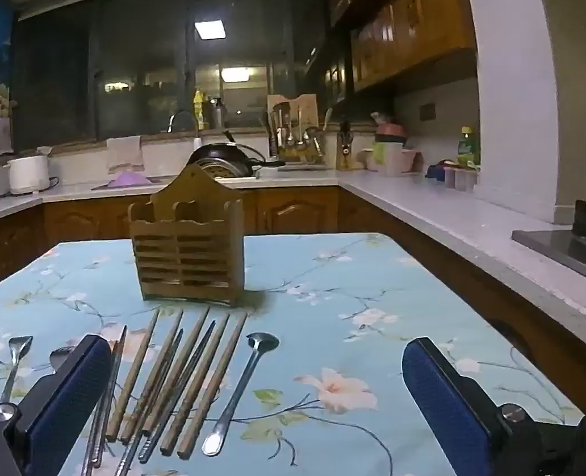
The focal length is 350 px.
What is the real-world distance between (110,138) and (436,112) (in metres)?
1.74

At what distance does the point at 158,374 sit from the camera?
0.29 m

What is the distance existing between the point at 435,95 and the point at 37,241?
6.502ft

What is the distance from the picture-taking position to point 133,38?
173.3 centimetres

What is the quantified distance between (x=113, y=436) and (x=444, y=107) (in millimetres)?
1650

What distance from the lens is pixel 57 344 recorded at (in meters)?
0.31

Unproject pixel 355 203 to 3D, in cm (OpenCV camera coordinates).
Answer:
(21.7, -11.7, 118.6)

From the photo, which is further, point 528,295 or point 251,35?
point 251,35

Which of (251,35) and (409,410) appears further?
(251,35)

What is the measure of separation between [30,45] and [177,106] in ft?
4.05

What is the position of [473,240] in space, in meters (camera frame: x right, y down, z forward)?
(0.292, 0.004, 0.508)

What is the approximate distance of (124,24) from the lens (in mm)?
1698

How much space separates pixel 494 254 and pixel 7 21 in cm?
283.0

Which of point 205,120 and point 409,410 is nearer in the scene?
point 409,410

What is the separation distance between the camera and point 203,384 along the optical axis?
279mm

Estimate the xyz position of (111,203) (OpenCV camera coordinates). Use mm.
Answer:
(-774, -148, 1345)

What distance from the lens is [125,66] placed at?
177.1cm

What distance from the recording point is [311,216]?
1440mm

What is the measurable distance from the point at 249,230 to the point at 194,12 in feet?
4.73

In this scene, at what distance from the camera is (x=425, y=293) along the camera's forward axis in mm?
453

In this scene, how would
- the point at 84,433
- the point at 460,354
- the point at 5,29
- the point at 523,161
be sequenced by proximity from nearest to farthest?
the point at 84,433
the point at 460,354
the point at 523,161
the point at 5,29

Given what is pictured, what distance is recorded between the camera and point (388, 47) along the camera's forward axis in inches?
51.96

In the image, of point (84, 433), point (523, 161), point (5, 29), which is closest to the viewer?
point (84, 433)
